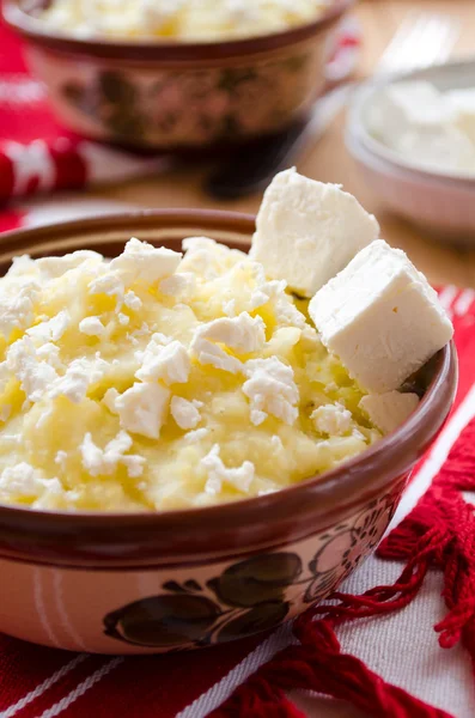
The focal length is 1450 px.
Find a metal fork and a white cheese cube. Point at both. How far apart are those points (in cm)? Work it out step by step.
Metal fork: pixel (290, 143), depth ~ 63.9 cm
White cheese cube: pixel (381, 317), depth ~ 39.5 cm
Offset across the image ~ 8.6 cm
Depth offset = 63.9 - 39.5 = 24.4 cm
Total distance = sqrt(offset across the image**2 + depth offset**2) = sqrt(8.6**2 + 24.4**2) = 25.9 cm
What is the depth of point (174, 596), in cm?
37.0
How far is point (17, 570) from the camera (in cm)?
36.7
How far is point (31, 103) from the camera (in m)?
0.688
